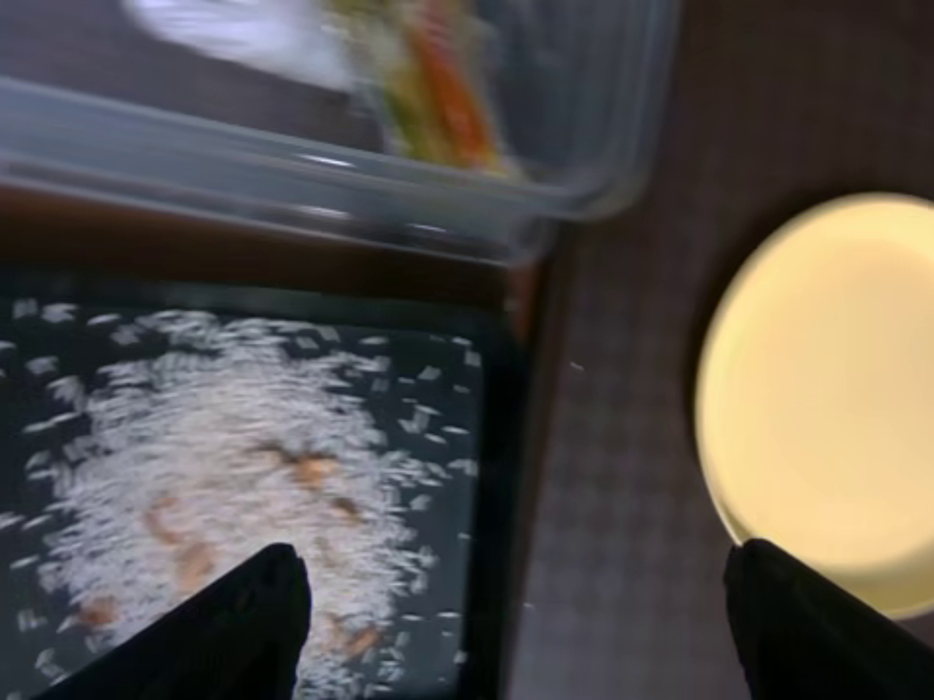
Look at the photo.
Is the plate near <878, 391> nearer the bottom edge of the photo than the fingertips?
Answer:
No.
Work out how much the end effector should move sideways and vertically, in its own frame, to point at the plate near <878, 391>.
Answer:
17.5 cm to the right, 7.7 cm down.
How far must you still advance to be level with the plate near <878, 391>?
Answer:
19.1 cm.
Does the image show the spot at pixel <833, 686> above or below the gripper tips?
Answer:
Below.
